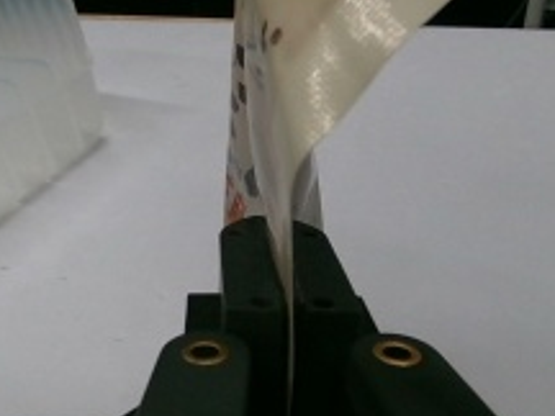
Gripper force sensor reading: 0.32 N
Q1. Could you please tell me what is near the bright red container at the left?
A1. The container is actually translucent and whitish, not red; a pale surface is around it.

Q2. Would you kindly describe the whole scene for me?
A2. A dark gripper with two jaws is pinching a thin, glossy, cream-coloured sheet-like item above a pale surface. Behind it stands something whitish with a colourful speckled pattern, and a translucent plastic container is at the upper left. The far background is dark.

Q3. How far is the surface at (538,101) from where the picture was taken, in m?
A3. 0.33 meters

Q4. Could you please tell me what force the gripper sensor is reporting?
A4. 0.32 N

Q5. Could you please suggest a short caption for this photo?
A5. Gripper holding a thin, glossy item

